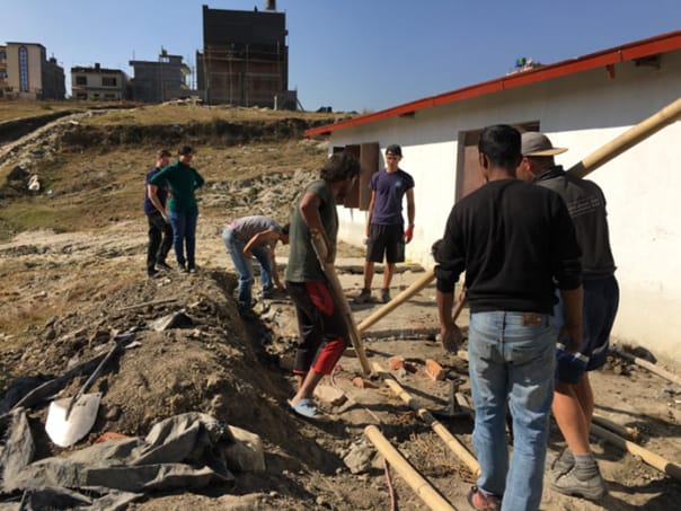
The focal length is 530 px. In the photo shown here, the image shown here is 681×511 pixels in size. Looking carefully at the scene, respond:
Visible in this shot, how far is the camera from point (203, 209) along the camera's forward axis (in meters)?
17.5

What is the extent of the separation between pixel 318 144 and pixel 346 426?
2389cm

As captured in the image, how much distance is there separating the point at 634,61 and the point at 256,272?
5.62 meters

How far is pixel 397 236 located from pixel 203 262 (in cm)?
461

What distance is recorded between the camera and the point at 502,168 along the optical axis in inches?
91.8

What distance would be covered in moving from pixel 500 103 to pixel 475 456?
16.7ft

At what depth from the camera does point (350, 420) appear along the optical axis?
12.6 ft

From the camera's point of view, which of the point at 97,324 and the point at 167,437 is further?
the point at 97,324

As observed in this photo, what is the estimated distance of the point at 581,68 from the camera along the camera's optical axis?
5277 mm

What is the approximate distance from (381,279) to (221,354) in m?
4.63

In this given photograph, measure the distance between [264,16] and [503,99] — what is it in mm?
40578

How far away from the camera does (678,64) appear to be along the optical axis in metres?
4.64

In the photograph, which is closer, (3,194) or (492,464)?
(492,464)

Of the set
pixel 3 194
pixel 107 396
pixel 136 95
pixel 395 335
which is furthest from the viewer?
pixel 136 95

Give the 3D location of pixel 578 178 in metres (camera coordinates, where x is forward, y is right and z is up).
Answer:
(2.75, 1.24, 0.40)

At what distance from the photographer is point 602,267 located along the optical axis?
2.76m

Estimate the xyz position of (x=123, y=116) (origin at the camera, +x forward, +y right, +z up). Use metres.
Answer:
(28.64, -11.75, 7.51)

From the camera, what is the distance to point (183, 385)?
3.18 metres

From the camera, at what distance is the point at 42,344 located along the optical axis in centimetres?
529

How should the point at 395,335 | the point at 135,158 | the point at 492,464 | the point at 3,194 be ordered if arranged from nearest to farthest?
the point at 492,464 → the point at 395,335 → the point at 3,194 → the point at 135,158

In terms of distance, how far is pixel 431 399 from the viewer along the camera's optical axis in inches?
167

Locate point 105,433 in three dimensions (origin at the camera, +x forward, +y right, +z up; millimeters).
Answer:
(2871, -1276, -967)

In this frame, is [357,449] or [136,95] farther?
[136,95]
